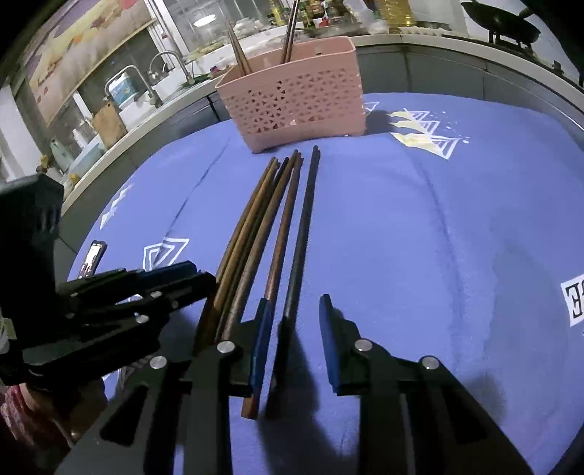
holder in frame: yes
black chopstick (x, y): (302, 218)
